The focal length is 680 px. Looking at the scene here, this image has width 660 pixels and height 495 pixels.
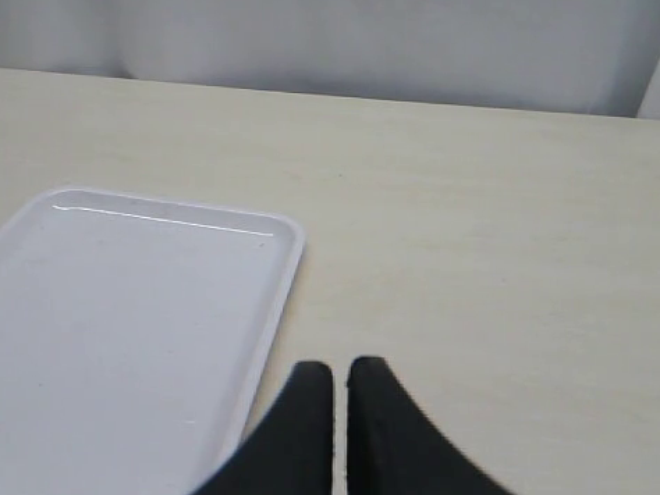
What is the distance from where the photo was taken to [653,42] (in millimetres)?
619

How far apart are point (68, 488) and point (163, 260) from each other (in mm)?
171

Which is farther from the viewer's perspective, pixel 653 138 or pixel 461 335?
pixel 653 138

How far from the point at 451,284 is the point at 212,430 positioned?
7.14 inches

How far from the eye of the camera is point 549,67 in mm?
643

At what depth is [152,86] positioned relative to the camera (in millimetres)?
673

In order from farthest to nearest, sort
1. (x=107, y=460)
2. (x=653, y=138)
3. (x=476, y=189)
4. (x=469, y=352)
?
(x=653, y=138) → (x=476, y=189) → (x=469, y=352) → (x=107, y=460)

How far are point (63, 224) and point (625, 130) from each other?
494 mm

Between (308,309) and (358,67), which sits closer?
(308,309)

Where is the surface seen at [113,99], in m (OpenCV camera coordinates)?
(-0.204, -0.139, 0.644)

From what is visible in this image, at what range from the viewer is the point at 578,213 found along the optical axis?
517mm

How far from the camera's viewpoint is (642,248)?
485 millimetres

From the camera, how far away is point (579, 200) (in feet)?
1.745

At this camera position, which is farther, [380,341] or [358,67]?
[358,67]

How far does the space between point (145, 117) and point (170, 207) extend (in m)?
0.161

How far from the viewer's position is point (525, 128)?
2.080 ft

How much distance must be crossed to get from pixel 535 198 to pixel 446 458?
0.477m

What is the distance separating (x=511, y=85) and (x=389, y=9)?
0.137 metres

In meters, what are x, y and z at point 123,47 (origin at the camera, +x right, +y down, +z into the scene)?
(-0.204, -0.197, 0.676)

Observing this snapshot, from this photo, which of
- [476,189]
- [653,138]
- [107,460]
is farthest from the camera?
[653,138]

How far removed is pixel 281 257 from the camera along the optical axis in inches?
17.89

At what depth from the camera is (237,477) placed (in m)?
0.077

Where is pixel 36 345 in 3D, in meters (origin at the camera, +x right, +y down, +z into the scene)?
(-0.165, 0.055, 0.385)
